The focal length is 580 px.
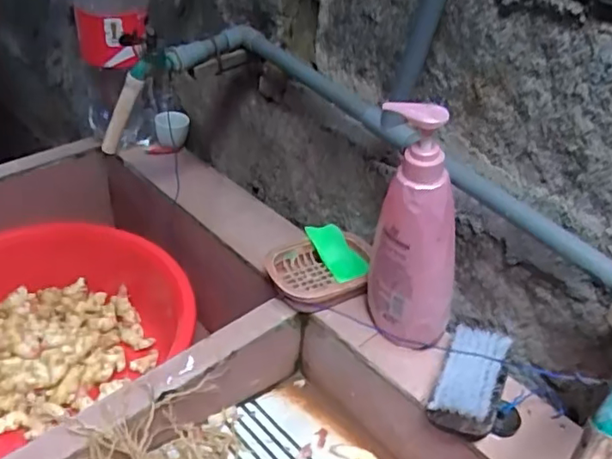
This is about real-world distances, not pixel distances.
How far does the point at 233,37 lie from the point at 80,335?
48.6 centimetres

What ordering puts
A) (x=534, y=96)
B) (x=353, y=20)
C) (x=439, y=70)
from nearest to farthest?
(x=534, y=96)
(x=439, y=70)
(x=353, y=20)

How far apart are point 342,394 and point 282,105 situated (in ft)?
1.278

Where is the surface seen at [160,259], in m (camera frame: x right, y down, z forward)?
(-0.230, 0.047, 0.909)

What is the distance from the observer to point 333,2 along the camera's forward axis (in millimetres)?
670

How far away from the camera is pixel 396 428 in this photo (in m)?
0.640

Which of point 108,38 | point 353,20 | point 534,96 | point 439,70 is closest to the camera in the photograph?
point 534,96

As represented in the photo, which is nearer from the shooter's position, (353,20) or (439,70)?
(439,70)

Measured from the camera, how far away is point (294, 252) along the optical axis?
2.398ft

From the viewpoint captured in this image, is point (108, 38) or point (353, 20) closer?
point (353, 20)

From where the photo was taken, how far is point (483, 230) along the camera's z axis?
60.4 cm

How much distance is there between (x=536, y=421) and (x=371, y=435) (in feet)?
0.603

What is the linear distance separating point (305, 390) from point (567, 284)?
34.3cm

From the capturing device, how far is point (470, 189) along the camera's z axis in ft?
1.793

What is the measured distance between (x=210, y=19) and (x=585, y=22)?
607 millimetres

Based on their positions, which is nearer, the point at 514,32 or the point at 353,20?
the point at 514,32

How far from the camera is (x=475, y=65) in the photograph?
0.559 metres

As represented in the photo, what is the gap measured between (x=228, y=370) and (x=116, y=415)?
12.7 centimetres

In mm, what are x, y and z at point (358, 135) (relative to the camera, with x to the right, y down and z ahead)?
(64, -114, 702)

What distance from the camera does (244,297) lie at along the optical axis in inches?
30.73

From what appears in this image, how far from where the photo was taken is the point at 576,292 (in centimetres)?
55.4

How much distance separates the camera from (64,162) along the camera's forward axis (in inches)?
36.88

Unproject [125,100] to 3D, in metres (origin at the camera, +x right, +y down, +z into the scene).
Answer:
(-0.213, -0.152, 0.676)
